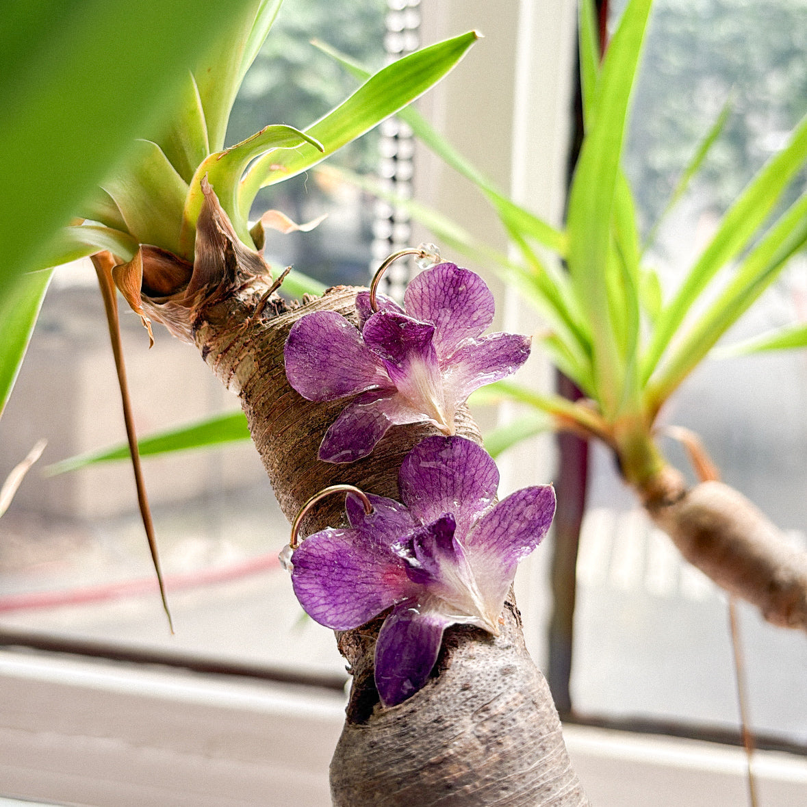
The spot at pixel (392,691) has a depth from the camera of 0.206 m.
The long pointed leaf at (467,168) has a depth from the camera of 0.386 m.
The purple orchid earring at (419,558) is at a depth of 0.214 m.
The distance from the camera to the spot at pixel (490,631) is 0.215 m.
